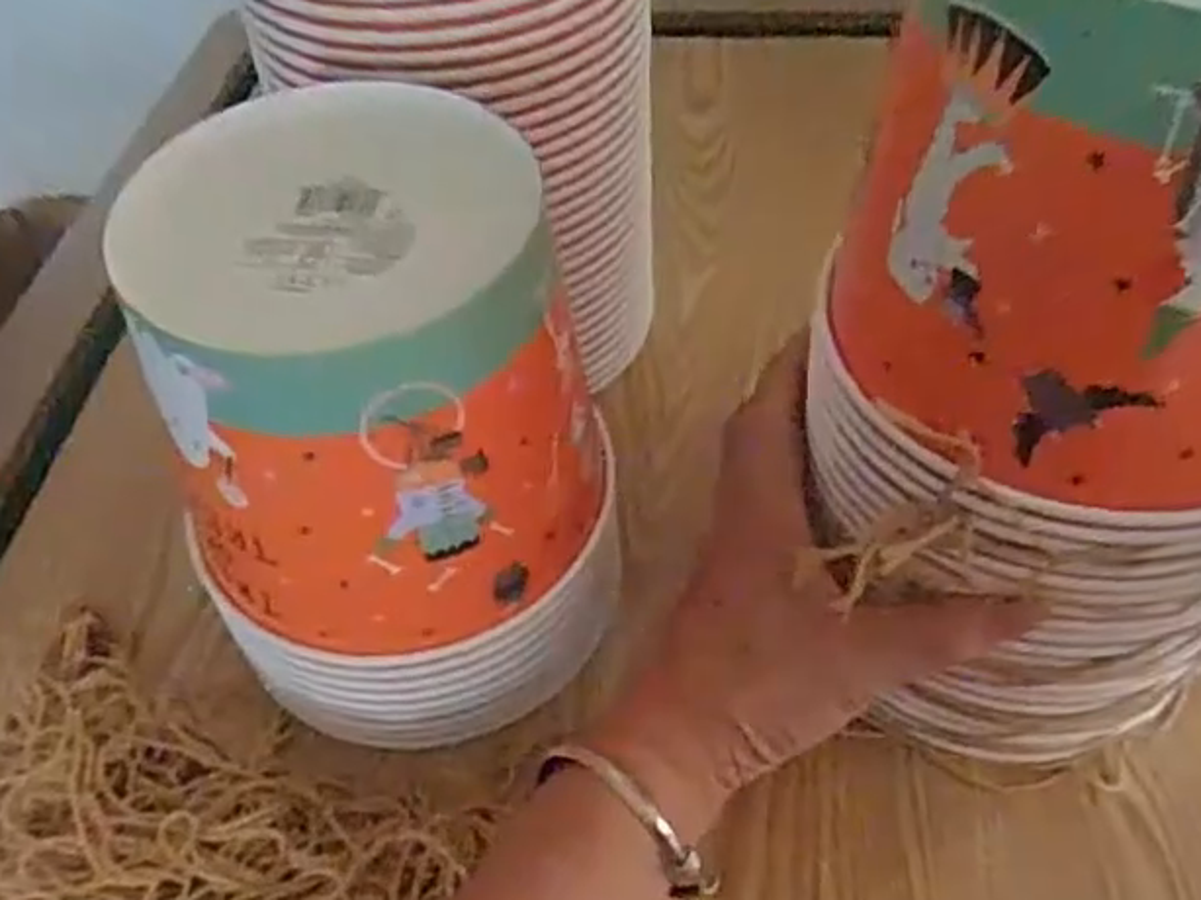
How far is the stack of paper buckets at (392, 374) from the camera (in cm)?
37.6
